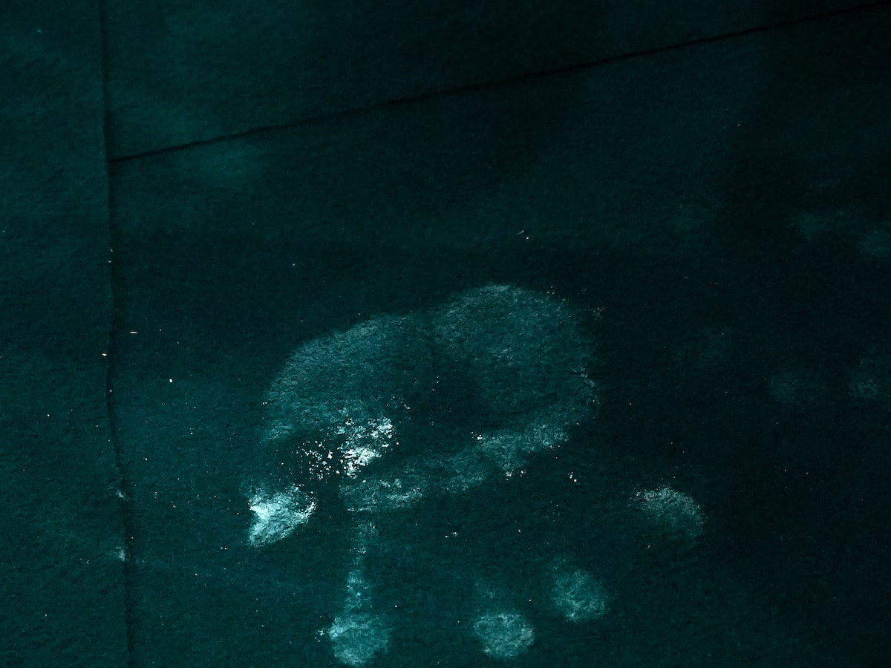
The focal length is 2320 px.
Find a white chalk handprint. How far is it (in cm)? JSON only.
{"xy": [435, 450], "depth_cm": 75.9}
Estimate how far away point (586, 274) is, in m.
0.794
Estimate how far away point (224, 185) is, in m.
0.829
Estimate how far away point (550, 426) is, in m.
0.761
